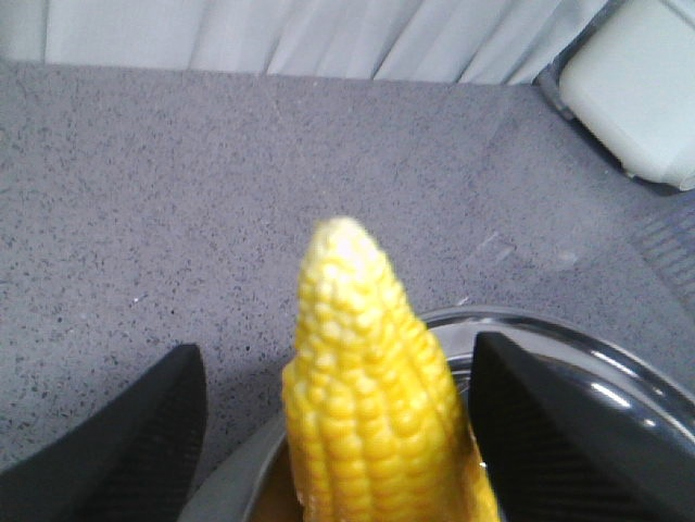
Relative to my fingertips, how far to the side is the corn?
0.008 m to the right
